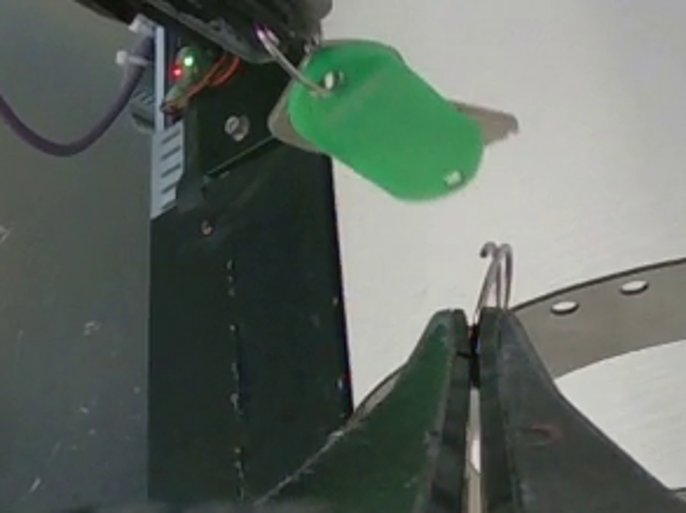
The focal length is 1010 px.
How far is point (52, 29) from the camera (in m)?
0.717
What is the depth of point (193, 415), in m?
0.498
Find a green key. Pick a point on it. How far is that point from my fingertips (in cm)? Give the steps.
Where the fingertips would meet: at (477, 336), depth ≈ 14.9 cm
Green key: at (371, 113), depth ≈ 17.8 cm
Ahead = object depth - fingertip depth = 17.8 - 14.9 = 2.9 cm
Right of the fingertips ≈ -1.9 cm
Down from the fingertips ≈ -3.6 cm
Straight-line distance = √(ahead² + right² + down²) = √(2.9² + (-1.9)² + (-3.6)²) = 5.0 cm
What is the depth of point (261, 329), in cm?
49.0
